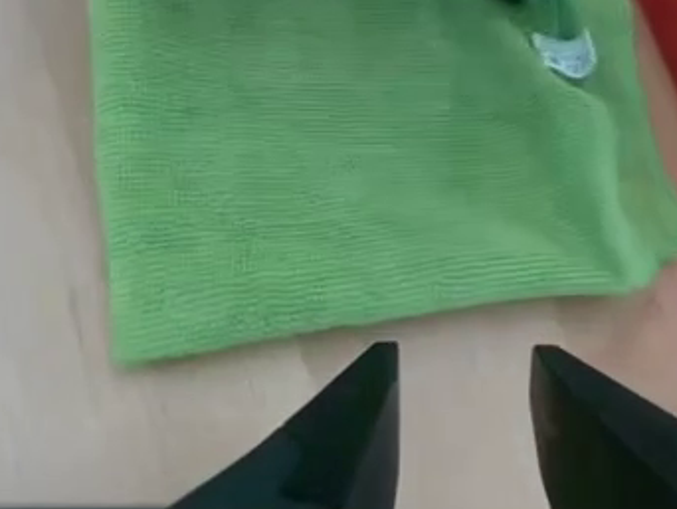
The forward offset of the label seen at column 565, row 52 from the gripper's fingertips along the gripper's axis is 19 cm.
I need to move sideways to line up with the label seen at column 565, row 52, and the move is 5 cm to the right.
